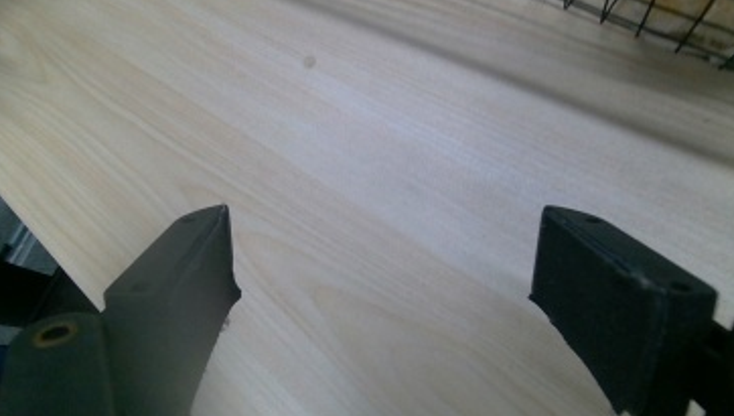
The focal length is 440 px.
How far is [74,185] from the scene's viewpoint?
0.744 ft

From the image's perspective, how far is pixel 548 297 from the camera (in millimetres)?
100

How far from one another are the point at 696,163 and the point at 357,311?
119 millimetres

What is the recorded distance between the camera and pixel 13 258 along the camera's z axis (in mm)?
1117

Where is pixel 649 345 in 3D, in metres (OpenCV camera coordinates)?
(0.044, 0.022, 0.071)

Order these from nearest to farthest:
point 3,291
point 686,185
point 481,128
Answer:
point 686,185
point 481,128
point 3,291

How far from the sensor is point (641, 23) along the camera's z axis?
15.3cm

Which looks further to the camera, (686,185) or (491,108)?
(491,108)

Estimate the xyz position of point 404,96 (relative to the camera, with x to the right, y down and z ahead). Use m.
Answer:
(0.015, -0.044, 0.176)

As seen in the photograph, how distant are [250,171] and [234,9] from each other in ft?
0.29

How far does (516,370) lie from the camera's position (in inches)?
5.63

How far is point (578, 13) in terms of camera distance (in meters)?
0.16

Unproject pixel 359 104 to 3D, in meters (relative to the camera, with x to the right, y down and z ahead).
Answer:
(-0.003, -0.043, 0.181)

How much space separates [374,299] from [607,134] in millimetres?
97

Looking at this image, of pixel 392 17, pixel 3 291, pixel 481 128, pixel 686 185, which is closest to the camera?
pixel 686 185

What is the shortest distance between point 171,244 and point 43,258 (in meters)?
1.28

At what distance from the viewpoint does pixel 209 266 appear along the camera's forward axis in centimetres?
8.6

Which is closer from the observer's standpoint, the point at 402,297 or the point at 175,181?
the point at 402,297

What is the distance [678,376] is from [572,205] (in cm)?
8.3

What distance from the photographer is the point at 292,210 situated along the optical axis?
0.18 meters

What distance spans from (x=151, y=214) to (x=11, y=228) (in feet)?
4.19

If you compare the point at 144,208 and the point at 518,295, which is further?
the point at 144,208

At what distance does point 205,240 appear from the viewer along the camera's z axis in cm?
8.4
